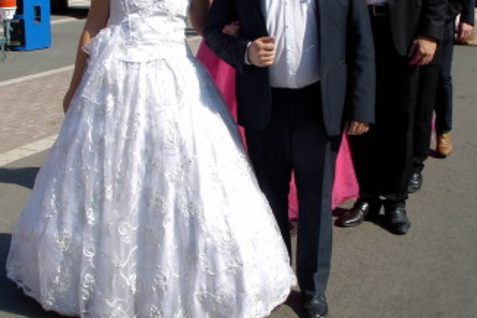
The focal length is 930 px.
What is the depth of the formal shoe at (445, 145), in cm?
643.9
